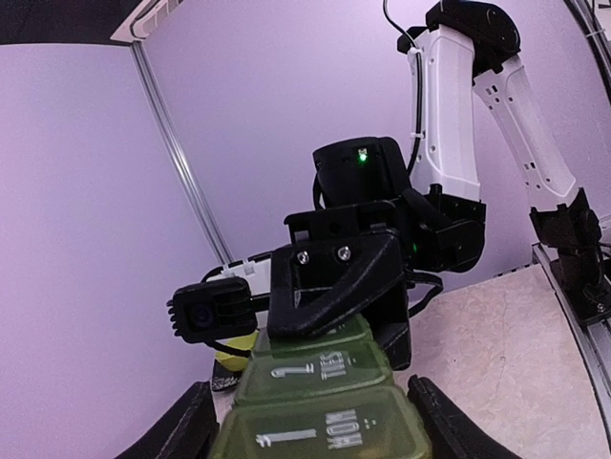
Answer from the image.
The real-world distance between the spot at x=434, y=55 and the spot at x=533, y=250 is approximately 511 mm.
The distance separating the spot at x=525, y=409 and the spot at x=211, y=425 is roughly 336 mm.
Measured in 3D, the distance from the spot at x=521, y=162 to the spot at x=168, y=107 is 882 mm.
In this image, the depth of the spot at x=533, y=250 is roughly 590 mm.
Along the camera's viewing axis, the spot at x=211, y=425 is 89 mm out.
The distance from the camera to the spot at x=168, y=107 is 871 mm.
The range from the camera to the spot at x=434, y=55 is 277 mm.
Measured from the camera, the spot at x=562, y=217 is 344 mm away.
